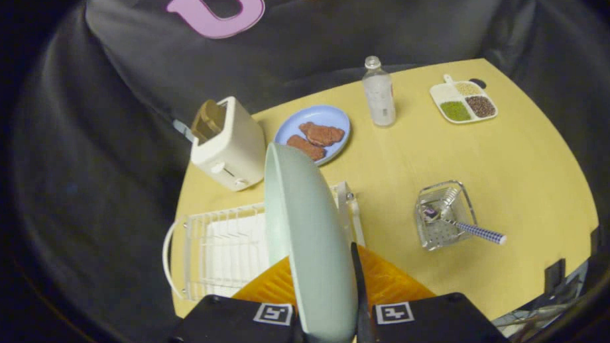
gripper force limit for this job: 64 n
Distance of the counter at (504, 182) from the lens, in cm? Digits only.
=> 29
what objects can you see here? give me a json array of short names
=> ["toaster", "bread", "plate", "brown food pieces", "bottle", "divided tray", "wire rack", "clear container", "pale green dish", "table", "gripper"]
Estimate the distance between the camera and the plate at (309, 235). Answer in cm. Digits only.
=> 9
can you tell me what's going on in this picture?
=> a gripper is holding a pale green dish over a white rack on a yellow table set with food and kitchen items.
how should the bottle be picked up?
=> upright, gripped around its sides
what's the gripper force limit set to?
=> the gripper force limit is 64 n.
